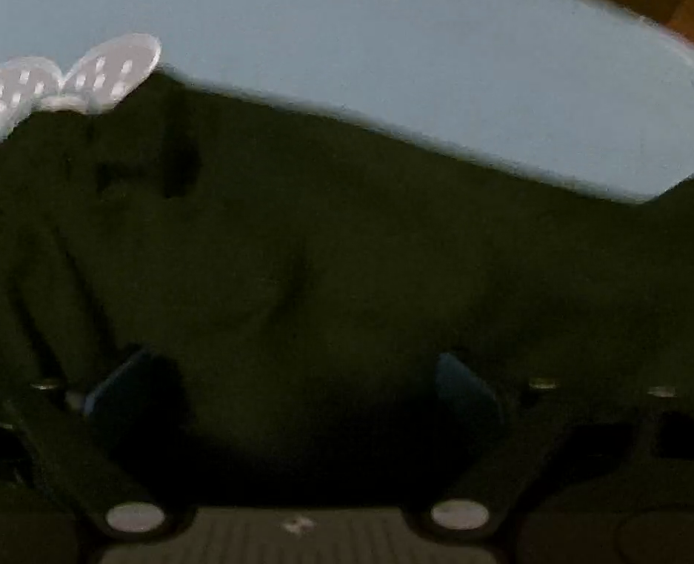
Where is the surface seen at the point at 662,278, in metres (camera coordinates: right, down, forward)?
(0.126, 0.001, 0.195)

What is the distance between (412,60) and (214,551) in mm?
300

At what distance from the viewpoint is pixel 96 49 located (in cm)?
28.7

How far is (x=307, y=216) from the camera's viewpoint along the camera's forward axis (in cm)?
20.0

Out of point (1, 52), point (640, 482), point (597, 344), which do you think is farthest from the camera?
point (1, 52)

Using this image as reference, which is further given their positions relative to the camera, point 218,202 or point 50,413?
point 218,202

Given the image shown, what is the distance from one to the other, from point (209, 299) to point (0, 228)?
0.251ft

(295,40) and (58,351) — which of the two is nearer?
(58,351)

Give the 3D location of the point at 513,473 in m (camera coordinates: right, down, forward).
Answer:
(0.025, 0.028, 0.076)

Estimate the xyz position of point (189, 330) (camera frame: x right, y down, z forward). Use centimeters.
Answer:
(-4.9, 1.6, 16.9)

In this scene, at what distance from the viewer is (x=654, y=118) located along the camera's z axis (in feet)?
1.013

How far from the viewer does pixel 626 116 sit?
30.4 cm

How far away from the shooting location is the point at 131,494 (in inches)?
2.72

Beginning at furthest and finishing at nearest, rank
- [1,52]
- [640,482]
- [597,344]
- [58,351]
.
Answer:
[1,52] → [597,344] → [58,351] → [640,482]

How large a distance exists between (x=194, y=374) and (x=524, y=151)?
202 mm

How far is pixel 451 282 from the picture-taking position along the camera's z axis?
0.196 meters

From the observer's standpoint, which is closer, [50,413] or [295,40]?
[50,413]

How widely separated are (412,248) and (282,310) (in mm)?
54

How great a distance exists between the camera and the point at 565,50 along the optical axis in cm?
33.4

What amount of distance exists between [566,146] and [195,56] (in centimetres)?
21.5

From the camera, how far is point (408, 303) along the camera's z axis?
18.9cm

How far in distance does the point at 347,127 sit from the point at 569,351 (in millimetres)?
124

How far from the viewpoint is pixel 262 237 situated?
0.190 m
